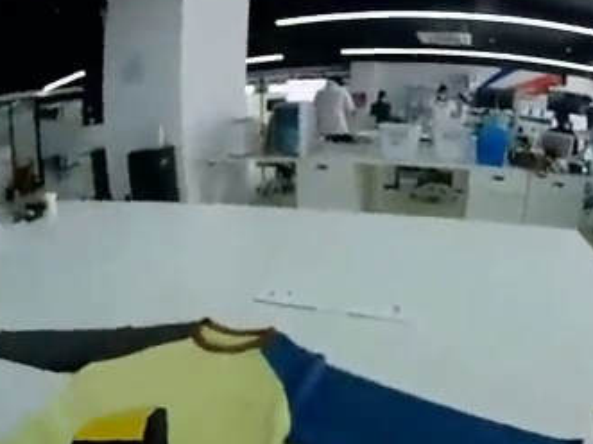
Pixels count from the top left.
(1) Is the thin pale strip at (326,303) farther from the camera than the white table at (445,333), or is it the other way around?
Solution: the thin pale strip
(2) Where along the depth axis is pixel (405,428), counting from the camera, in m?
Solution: approximately 0.35 m
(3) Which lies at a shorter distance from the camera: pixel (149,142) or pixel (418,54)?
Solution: pixel (149,142)
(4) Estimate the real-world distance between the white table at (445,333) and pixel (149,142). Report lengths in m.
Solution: approximately 3.09 m
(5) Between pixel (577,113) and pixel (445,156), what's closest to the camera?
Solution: pixel (445,156)
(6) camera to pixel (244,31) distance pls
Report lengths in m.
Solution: approximately 3.46 m
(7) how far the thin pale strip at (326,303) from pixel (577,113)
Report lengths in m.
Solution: approximately 4.78 m
